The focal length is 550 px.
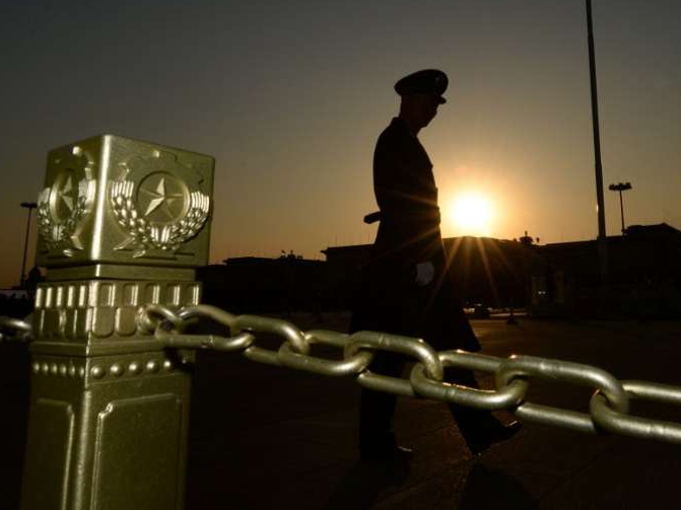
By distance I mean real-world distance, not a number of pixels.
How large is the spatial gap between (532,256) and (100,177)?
192 ft

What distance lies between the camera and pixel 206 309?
1.12 metres

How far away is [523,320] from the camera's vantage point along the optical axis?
868 inches

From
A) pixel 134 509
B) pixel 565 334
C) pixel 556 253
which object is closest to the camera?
pixel 134 509

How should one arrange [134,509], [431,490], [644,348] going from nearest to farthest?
[134,509]
[431,490]
[644,348]

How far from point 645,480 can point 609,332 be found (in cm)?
1259

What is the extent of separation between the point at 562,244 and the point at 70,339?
198 feet

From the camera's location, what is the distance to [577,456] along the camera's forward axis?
2631 mm

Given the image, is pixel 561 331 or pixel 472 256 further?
pixel 472 256

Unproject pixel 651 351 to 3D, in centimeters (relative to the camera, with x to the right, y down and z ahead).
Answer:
(474, 147, 829)

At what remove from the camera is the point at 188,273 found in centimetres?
117

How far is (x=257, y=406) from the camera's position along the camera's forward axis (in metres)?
4.11

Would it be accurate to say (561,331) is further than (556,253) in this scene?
No

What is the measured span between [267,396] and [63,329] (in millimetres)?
3608

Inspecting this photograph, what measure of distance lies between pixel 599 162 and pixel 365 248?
1674 inches

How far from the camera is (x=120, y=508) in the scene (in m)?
1.01

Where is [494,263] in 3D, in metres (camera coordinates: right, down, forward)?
(17.15, 0.91, 60.63)

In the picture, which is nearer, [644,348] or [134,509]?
[134,509]

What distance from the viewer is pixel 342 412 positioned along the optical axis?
391 centimetres

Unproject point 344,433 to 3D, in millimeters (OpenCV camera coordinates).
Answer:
(24, 1053, 3219)

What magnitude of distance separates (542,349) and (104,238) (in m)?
8.69

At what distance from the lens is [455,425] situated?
3315 millimetres

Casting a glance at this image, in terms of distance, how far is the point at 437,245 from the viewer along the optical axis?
263 cm
